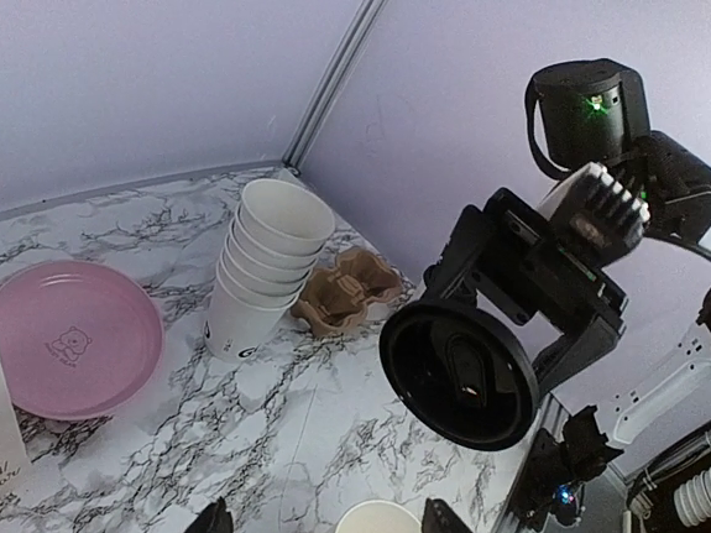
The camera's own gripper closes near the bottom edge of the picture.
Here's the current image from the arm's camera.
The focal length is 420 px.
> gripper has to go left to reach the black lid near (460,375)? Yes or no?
no
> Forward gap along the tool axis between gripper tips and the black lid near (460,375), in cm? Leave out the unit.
10.6
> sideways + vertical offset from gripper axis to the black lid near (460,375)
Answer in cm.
right: 6.8, down: 2.9
